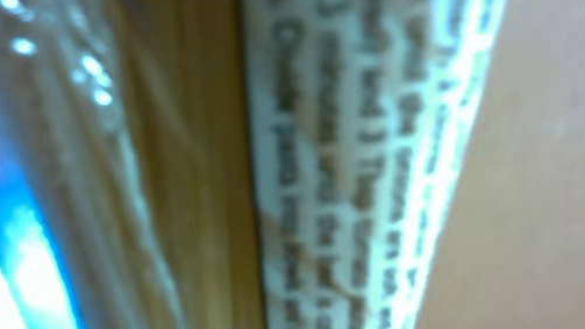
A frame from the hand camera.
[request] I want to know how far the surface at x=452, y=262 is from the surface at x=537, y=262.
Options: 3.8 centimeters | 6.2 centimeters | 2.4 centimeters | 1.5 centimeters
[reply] 6.2 centimeters
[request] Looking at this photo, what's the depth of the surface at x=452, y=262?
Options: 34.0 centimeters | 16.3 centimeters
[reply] 34.0 centimeters
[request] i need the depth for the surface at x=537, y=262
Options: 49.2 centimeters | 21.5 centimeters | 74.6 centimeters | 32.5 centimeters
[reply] 32.5 centimeters
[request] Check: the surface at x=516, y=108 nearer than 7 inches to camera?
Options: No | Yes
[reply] No
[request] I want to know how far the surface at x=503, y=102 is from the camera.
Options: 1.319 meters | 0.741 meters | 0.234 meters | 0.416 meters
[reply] 0.234 meters
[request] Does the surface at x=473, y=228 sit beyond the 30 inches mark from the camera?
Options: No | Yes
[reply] No
